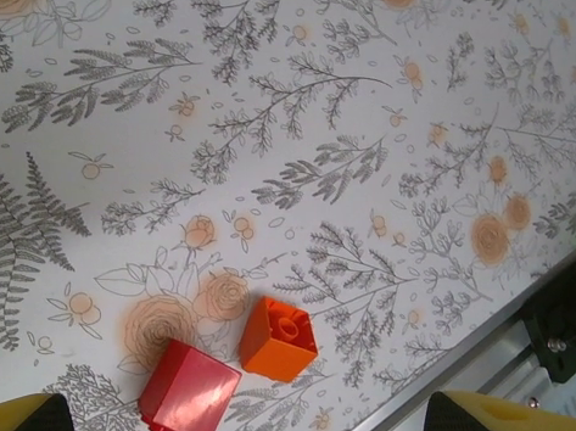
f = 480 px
After a horizontal flip of the picture, would the red lego at pixel (183,401) sit further to the left or right than the orange lego at pixel (278,346)?
right

If this shot were displayed unmirrored, unlike a selfie preview, is the red lego at pixel (183,401) on the left or right of the orange lego at pixel (278,346)?
left

